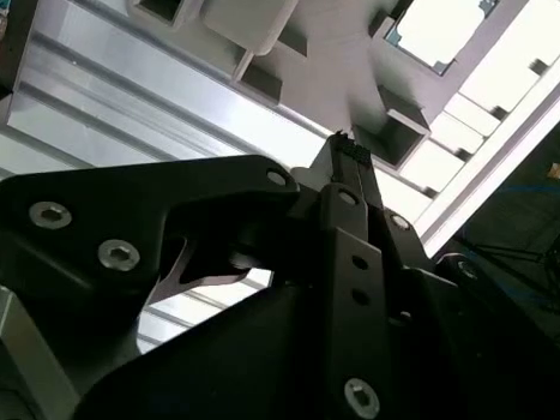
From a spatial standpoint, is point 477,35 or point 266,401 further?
point 477,35

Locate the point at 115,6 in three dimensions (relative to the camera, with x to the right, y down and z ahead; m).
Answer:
(-0.105, -0.130, 0.304)

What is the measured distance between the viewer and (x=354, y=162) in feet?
0.524

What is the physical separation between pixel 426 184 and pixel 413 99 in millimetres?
77

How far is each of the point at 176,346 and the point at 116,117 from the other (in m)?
0.307

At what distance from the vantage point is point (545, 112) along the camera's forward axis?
0.330m

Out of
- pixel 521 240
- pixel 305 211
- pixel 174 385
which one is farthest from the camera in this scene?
pixel 521 240

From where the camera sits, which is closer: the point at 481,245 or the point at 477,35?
the point at 477,35

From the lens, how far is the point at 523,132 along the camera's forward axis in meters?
0.339

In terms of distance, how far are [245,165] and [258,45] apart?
7.6cm

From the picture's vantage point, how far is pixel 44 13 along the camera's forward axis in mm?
309

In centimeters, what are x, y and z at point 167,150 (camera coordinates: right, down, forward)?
(-8.4, -4.5, 36.0)

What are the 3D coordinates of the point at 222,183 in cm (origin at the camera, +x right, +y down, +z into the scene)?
(-1.3, -0.6, 10.8)

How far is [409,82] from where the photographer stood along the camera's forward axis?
31.7cm

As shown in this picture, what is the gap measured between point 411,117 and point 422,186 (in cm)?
8.8

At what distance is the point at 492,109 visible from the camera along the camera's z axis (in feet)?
1.094

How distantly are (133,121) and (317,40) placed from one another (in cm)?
14.5

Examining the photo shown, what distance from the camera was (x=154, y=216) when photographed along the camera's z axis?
0.296 feet

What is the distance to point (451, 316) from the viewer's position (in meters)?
0.093

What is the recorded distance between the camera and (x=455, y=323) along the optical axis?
9.1 centimetres

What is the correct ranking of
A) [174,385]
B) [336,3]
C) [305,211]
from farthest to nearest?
1. [336,3]
2. [305,211]
3. [174,385]

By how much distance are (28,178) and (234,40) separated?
109 mm

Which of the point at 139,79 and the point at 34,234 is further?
the point at 139,79
